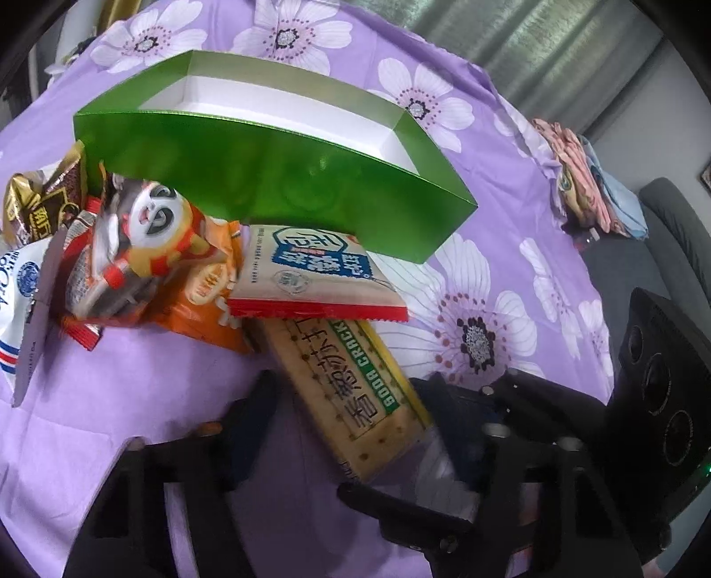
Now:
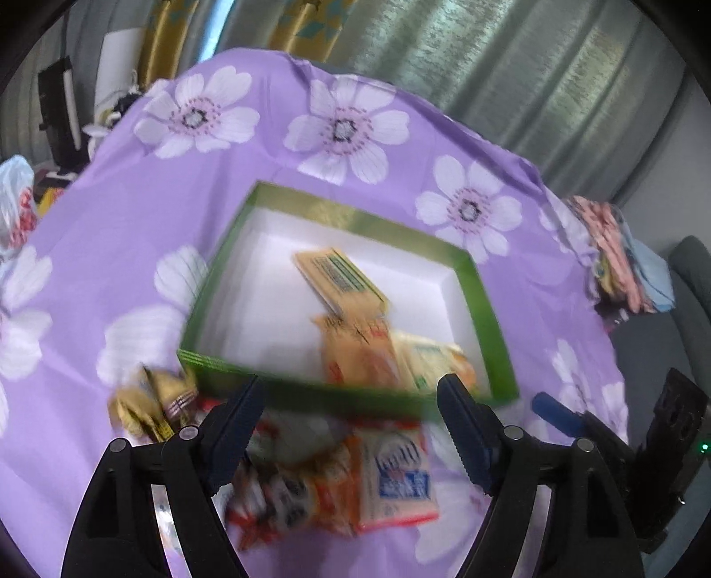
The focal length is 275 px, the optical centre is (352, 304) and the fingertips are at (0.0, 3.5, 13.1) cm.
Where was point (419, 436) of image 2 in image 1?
[349, 236]
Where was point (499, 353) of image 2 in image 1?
[444, 174]
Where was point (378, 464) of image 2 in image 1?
[276, 239]
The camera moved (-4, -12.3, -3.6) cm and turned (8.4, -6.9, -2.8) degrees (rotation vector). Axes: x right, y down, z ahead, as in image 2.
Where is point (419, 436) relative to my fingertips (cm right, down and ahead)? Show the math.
In image 1: (349, 236)
Lens distortion: too large to triangulate
Depth ≈ 21.0 cm
Right of the camera ≈ 5.7 cm
Down from the camera ≈ 11.3 cm
Offset = (right, down, depth) - fingertips = (5.7, 11.3, 21.0) - (0.0, 3.5, 13.1) = (5.7, 7.8, 7.9) cm
Would the fingertips close on that exact spot? no
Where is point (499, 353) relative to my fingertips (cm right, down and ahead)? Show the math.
In image 1: (444, 174)
Lens distortion: too large to triangulate
Depth ≈ 24.0 cm
Right of the camera ≈ 14.5 cm
Down from the camera ≈ 4.9 cm
Offset = (right, down, depth) - fingertips = (14.5, 4.9, 24.0) - (0.0, 3.5, 13.1) = (14.5, 1.4, 10.9) cm
Would the fingertips close on that exact spot? no
